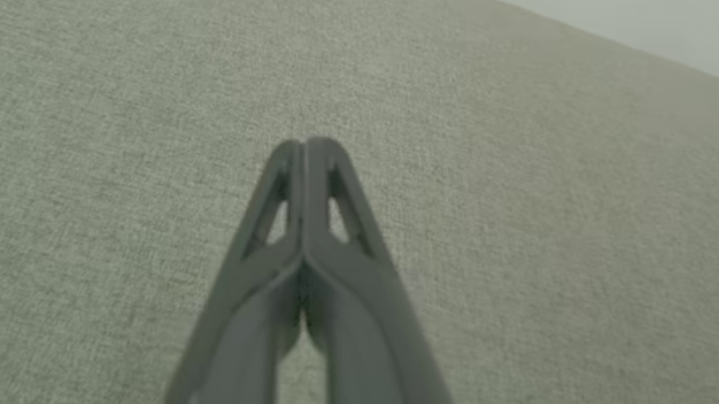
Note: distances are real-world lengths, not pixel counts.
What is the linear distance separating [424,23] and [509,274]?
17.4 cm

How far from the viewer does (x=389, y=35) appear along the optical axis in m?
0.32

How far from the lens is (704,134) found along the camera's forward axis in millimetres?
375

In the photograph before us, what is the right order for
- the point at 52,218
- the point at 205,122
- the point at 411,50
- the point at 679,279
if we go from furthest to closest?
the point at 411,50, the point at 679,279, the point at 205,122, the point at 52,218

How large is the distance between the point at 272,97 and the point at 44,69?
0.08 metres

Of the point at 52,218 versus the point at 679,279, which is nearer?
the point at 52,218

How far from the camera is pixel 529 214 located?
0.26 m

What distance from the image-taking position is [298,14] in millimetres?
301

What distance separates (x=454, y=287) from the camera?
0.707 feet

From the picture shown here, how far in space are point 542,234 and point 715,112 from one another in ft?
0.77

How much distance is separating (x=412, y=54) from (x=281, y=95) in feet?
0.30

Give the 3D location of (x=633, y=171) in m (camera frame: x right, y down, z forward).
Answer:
(0.127, -0.015, 0.310)

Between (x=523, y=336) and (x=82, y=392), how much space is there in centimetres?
13.3

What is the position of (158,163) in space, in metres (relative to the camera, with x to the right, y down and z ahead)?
(-0.065, -0.013, 0.203)

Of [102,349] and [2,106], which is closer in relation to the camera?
[102,349]

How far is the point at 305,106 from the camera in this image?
248 mm

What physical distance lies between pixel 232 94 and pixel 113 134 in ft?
0.17

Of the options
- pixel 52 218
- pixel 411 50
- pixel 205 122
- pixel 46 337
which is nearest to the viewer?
pixel 46 337

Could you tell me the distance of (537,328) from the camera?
21.8cm

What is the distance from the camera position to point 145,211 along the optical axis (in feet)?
0.62

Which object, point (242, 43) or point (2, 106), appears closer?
point (2, 106)

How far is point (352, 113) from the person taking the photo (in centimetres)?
25.7

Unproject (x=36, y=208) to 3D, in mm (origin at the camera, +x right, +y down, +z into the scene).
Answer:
(-92, 2, 176)
